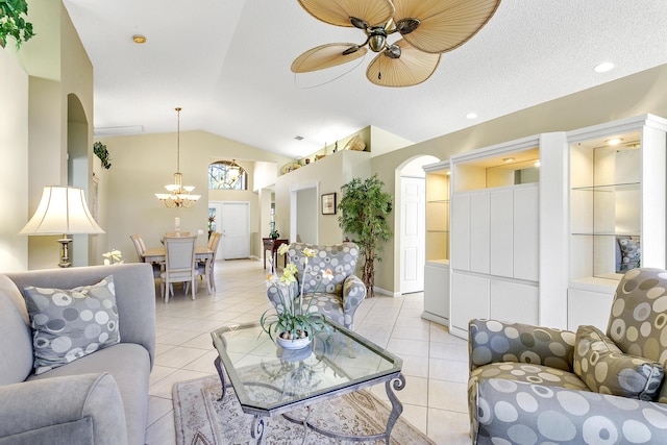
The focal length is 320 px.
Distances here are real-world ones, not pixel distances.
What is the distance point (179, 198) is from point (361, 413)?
5.50 meters

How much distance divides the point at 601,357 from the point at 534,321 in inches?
61.6

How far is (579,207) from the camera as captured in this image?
2584 millimetres

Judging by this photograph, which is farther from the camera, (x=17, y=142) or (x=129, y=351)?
(x=17, y=142)

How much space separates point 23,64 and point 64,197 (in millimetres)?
1363

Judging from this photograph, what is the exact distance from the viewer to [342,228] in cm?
532

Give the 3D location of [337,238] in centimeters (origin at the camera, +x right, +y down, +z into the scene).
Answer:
(7, 28, 571)

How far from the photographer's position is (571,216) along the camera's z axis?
2.55 metres

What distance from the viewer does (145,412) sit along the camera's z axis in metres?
1.44

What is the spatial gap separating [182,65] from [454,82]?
338 cm

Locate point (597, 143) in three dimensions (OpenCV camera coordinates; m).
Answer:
(2.06, -0.62, 2.50)

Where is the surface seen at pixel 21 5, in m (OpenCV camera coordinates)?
(-1.51, -1.05, 1.55)

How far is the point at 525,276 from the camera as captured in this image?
107 inches

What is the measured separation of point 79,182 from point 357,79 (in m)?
3.55

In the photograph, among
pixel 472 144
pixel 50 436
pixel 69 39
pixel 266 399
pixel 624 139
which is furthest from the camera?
pixel 472 144

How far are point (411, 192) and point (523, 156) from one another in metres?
2.22

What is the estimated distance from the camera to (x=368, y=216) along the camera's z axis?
485cm

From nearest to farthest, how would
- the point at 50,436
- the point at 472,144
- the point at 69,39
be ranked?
the point at 50,436, the point at 69,39, the point at 472,144

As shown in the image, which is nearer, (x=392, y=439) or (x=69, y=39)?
(x=392, y=439)

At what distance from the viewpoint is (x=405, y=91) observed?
3984 millimetres

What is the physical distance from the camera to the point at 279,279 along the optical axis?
1820mm

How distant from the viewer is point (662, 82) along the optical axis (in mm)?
2342

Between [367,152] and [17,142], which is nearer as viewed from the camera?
[17,142]
